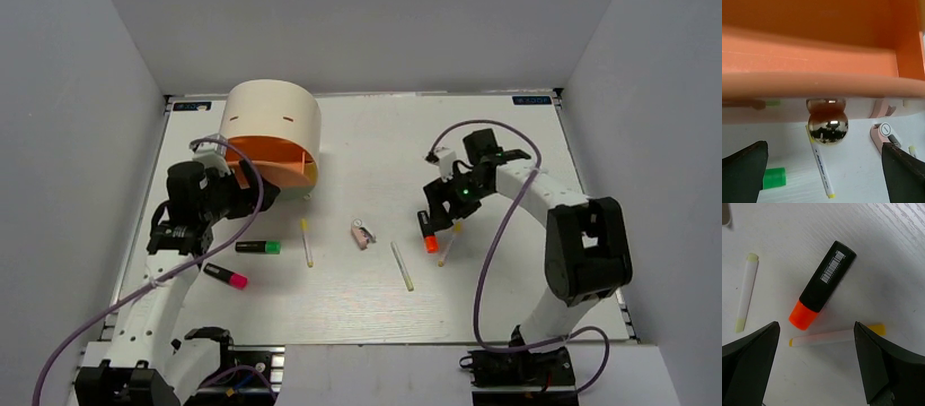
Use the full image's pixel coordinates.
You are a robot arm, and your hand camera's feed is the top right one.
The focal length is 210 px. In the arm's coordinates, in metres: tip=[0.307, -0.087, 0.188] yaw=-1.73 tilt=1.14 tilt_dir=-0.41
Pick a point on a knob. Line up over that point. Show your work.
Knob: at (827, 124)
Where the gripper would land: (769, 154)
Gap right in the image ≈ -0.016 m (measured in the arm's xy plane; from this camera angle, the point appears right of the landing spot)
Gap up in the image ≈ 0.009 m
Image right, in the arm's axes = (cos(yaw), sin(yaw)) = (cos(-1.73), sin(-1.73)) = (-0.159, -0.987)
Image up, in the arm's axes = (-sin(yaw), cos(yaw)) = (0.987, -0.159)
Move = gap right × image right + gap up × image up = -0.016 × (-0.159, -0.987) + 0.009 × (0.987, -0.159) = (0.011, 0.014) m
Goal = tip + move = (0.307, -0.087) + (0.011, 0.014) = (0.318, -0.073) m
Distance to move = √(0.011² + 0.014²) = 0.018 m
Lined up already (within 0.02 m)? 0.018 < 0.02, so yes
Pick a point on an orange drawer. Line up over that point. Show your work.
Orange drawer: at (798, 51)
Where the gripper would land: (769, 154)
Gap right in the image ≈ -0.022 m (measured in the arm's xy plane; from this camera angle, the point appears right of the landing spot)
Gap up in the image ≈ 0.066 m
Image right, in the arm's axes = (cos(yaw), sin(yaw)) = (cos(-1.73), sin(-1.73)) = (-0.159, -0.987)
Image up, in the arm's axes = (-sin(yaw), cos(yaw)) = (0.987, -0.159)
Move = gap right × image right + gap up × image up = -0.022 × (-0.159, -0.987) + 0.066 × (0.987, -0.159) = (0.069, 0.011) m
Goal = tip + move = (0.307, -0.087) + (0.069, 0.011) = (0.376, -0.076) m
Distance to move = √(0.069² + 0.011²) = 0.070 m
Lined up already (within 0.02 m)? 0.070 ≥ 0.02, so no
